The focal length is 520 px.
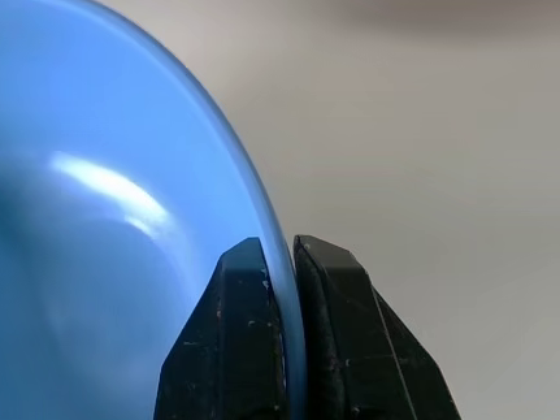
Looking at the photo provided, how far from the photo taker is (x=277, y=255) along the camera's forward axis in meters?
0.077

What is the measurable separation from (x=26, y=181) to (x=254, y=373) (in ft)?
0.317

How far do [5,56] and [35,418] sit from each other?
9.0 centimetres

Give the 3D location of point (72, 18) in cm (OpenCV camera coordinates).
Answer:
(-3.6, -3.3, 8.5)

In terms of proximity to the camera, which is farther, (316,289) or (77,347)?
(77,347)

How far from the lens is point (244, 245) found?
8.1 centimetres

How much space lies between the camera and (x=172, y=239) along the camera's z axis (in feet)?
0.401

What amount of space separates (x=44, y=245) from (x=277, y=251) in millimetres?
83

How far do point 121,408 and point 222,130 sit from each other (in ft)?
0.277

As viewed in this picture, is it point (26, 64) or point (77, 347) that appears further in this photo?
point (77, 347)

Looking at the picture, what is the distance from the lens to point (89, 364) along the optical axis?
12.8 cm

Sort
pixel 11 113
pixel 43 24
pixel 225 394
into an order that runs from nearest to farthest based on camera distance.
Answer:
pixel 225 394 → pixel 43 24 → pixel 11 113

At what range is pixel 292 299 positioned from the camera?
2.96 inches

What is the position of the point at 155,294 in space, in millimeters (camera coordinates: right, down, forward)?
(-31, 21, 124)

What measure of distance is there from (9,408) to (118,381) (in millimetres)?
31

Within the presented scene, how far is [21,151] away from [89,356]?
5.6cm

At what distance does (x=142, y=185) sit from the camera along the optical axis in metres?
0.123

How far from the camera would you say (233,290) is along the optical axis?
0.239 feet

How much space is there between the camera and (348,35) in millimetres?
170

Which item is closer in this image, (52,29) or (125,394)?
(52,29)

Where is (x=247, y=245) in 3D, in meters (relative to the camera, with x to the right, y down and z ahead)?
(-0.005, 0.006, 0.081)

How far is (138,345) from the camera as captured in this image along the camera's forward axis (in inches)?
4.94

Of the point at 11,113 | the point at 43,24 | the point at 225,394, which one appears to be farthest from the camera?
the point at 11,113
